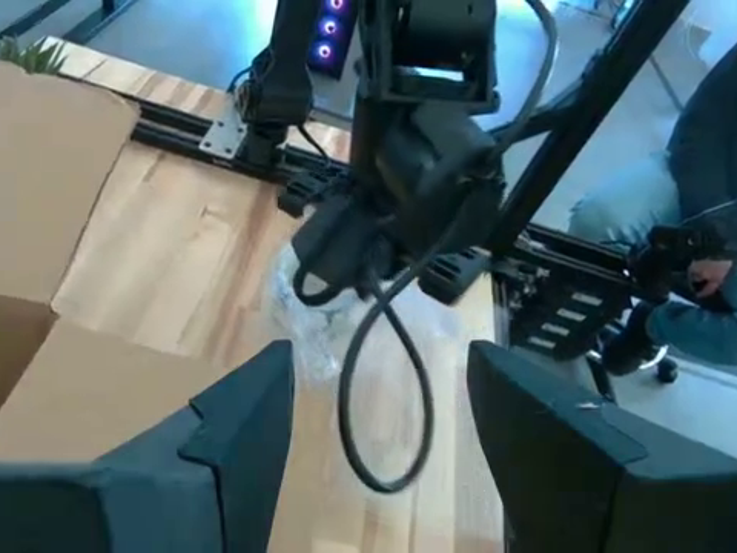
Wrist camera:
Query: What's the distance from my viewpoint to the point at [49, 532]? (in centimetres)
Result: It's 3.3 cm away.
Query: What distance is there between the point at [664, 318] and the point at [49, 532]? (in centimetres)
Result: Approximately 158.2 cm.
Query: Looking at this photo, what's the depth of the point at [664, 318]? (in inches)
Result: Approximately 54.5 in.
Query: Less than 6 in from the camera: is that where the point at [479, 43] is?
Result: no
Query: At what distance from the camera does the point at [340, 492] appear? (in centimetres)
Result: It's about 46.4 cm away.
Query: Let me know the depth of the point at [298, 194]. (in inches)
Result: It's 16.6 in away.
